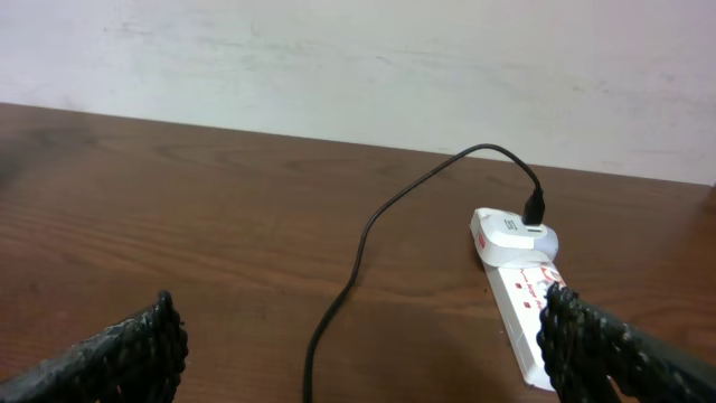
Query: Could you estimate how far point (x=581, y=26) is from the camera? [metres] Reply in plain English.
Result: The estimated depth of point (x=581, y=26) from the camera is 0.507 m.
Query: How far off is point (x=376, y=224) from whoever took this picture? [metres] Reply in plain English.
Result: Measured from the camera, point (x=376, y=224) is 0.429 m away.
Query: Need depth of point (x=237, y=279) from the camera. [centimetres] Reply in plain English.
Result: Point (x=237, y=279) sits 33.6 cm from the camera.
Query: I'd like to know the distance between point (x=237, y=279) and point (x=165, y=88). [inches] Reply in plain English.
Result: The actual distance between point (x=237, y=279) and point (x=165, y=88) is close to 16.7 in.
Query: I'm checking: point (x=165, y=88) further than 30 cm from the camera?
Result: Yes
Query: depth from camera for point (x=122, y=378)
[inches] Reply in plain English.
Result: In camera coordinates, point (x=122, y=378) has a depth of 2.9 in.
